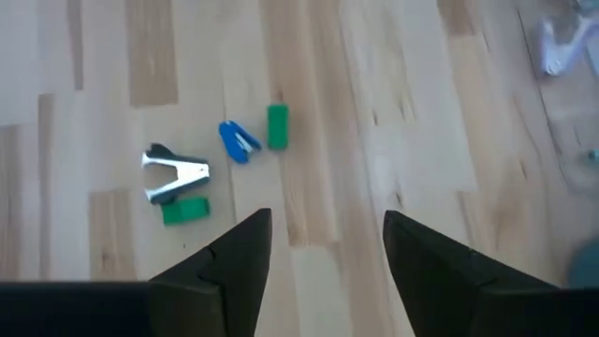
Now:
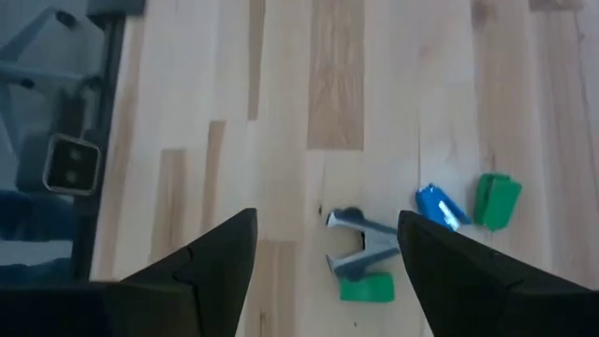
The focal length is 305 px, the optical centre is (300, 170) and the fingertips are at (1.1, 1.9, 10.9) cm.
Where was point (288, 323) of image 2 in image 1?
[128, 257]
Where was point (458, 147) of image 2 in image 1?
[253, 89]
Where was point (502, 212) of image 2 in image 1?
[279, 132]
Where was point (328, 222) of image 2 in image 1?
[142, 162]
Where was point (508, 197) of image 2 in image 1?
[279, 119]
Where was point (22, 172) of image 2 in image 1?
out of view
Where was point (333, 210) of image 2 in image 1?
[144, 151]
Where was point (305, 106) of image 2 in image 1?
[126, 72]
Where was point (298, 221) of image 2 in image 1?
[129, 171]
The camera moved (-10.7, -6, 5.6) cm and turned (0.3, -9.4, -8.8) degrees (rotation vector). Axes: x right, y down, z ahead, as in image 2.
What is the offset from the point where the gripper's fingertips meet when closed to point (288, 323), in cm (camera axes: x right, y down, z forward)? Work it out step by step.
Match in image 1: (128, 257)
Lens distortion: small
Corrected for the turn = (128, 257) rotated by (-0.3, 9.4, 8.8) degrees = (178, 230)
Shift in x = 178 - 288 = -110 px
Pixels from centre = 178 - 300 = -122 px
Depth = (focal length * move right - pixels from centre * move ahead) / shift = (305 * (-10.7) - (-122) * 5.6) / (-110) = (-3263.5 - (-683.2)) / (-110) = -2580.3 / (-110) = 23.5 cm
Right of the camera = (x - centre x) * depth / focal length = (288 - 300) * 23.5 / 305 = -0.9 cm
Down from the camera = (y - centre y) * depth / focal length = (323 - 170) * 23.5 / 305 = 11.8 cm
Offset = (right, down, depth) - fingertips = (-0.9, 11.8, 23.5) - (1.1, 1.9, 10.9) = (-2.0, 9.9, 12.6) cm
Is that point where the fingertips would close? no
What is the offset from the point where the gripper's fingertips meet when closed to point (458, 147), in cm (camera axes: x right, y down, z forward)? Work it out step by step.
Match in image 1: (253, 89)
Lens distortion: small
Corrected for the turn = (253, 89) rotated by (-0.3, 9.4, 8.8) degrees = (316, 89)
Shift in x = 316 - 458 = -142 px
Pixels from centre = 316 - 300 = 16 px
Depth = (focal length * move right - pixels from centre * move ahead) / shift = (305 * (-10.7) - 16 * 5.6) / (-142) = (-3263.5 - 89.6) / (-142) = -3353.1 / (-142) = 23.6 cm
Right of the camera = (x - centre x) * depth / focal length = (458 - 300) * 23.6 / 305 = 12.2 cm
Down from the camera = (y - centre y) * depth / focal length = (147 - 170) * 23.6 / 305 = -1.8 cm
Offset = (right, down, depth) - fingertips = (12.2, -1.8, 23.6) - (1.1, 1.9, 10.9) = (11.1, -3.7, 12.7) cm
Is that point where the fingertips would close? no
